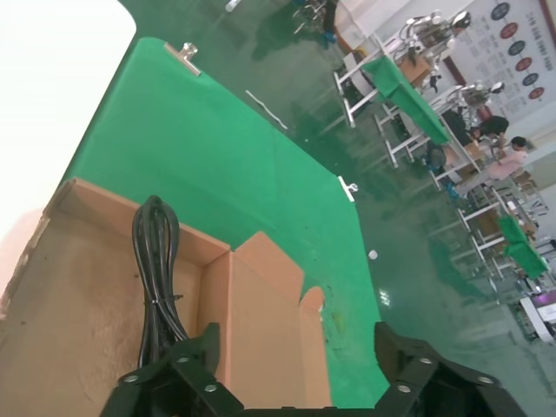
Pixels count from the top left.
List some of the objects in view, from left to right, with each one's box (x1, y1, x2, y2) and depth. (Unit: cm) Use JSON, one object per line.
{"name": "brown cardboard box", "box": [0, 180, 331, 417], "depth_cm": 27.8}
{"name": "green tablecloth", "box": [67, 38, 387, 407], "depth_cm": 53.2}
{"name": "coiled black cable", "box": [132, 195, 189, 367], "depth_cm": 30.5}
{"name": "metal binder clip", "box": [164, 43, 201, 76], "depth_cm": 61.3}
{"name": "green tablecloth", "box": [363, 56, 449, 144], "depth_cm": 328.4}
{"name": "brown cardboard box", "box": [399, 55, 431, 87], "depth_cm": 399.3}
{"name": "white board", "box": [452, 0, 556, 122], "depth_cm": 454.7}
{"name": "brown cardboard box", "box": [457, 163, 477, 181], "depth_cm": 480.8}
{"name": "brown cardboard box", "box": [464, 142, 482, 161], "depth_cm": 456.0}
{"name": "green tablecloth", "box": [499, 215, 548, 278], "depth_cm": 401.3}

